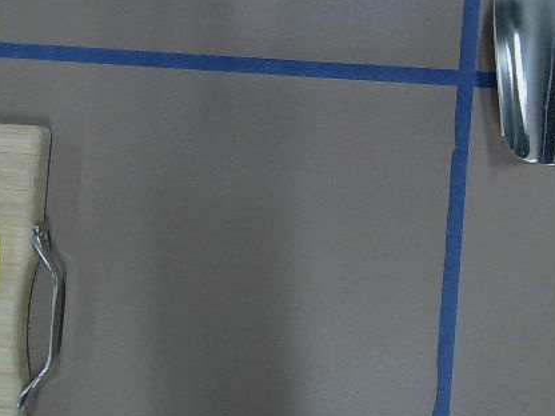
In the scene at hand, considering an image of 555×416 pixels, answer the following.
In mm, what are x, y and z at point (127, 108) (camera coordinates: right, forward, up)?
(-97, 399, 64)

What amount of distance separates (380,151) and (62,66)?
21.3cm

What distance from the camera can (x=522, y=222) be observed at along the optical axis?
1.240ft

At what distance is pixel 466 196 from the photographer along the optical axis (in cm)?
38.1

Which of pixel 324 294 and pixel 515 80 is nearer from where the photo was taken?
pixel 515 80

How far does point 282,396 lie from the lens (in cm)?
39.3

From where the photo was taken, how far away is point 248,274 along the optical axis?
0.394 metres

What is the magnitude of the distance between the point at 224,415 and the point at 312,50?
0.238m

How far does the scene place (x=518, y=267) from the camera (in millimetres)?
379

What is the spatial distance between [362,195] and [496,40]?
0.398 ft

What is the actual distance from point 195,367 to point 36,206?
14.3 centimetres

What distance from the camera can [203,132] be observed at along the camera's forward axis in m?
0.395

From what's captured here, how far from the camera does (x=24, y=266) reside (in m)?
0.391

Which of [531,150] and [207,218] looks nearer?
[531,150]

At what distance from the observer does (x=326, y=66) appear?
38.7 cm

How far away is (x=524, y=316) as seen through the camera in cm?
37.9

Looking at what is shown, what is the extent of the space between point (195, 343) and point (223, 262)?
2.15 inches

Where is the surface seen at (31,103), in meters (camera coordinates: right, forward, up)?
(-0.160, 0.404, 0.068)

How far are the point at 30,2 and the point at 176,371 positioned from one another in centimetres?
25.8

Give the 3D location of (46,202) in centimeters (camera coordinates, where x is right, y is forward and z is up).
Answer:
(-14.9, 40.4, 0.4)

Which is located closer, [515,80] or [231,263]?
[515,80]
